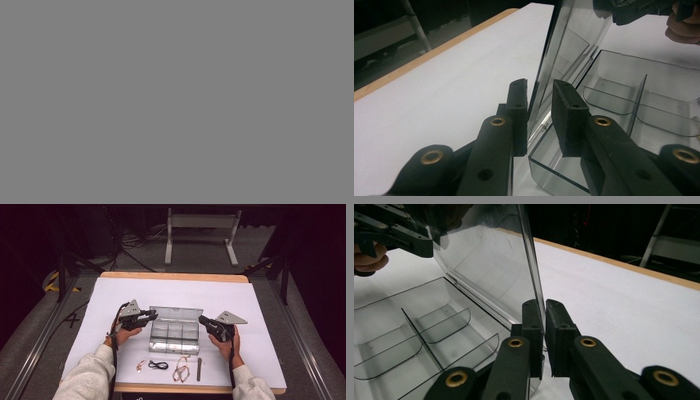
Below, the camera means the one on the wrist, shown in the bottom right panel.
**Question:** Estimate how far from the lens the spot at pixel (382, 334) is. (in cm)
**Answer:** 21.5 centimeters

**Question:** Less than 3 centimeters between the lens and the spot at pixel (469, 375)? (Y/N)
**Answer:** N

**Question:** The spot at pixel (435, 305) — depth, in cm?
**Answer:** 24.5 centimeters

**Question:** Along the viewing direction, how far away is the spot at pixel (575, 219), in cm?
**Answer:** 184.9 centimeters

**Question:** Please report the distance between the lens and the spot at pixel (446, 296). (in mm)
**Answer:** 252 millimeters

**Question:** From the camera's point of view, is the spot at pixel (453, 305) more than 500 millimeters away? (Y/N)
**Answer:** N

